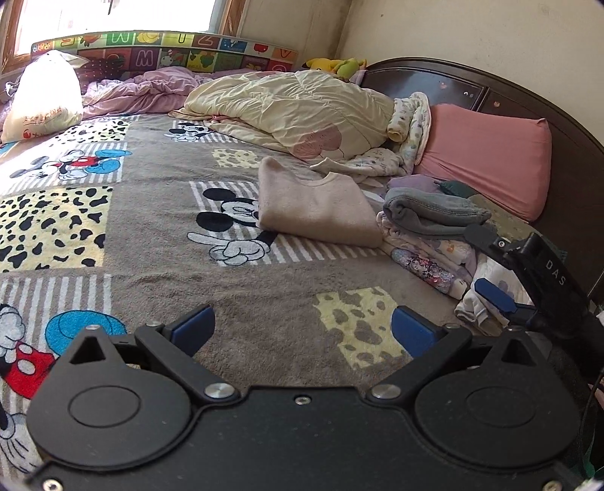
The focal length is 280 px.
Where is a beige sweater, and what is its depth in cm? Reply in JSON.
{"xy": [330, 208], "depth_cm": 55.5}
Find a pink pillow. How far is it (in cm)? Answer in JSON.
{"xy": [502, 156], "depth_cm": 73.7}
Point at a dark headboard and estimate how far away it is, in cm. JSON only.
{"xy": [453, 85], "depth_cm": 94.8}
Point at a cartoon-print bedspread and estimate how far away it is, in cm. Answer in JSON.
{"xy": [128, 222], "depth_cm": 41.9}
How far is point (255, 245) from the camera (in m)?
0.47
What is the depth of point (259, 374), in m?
0.28
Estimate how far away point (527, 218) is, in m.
0.68
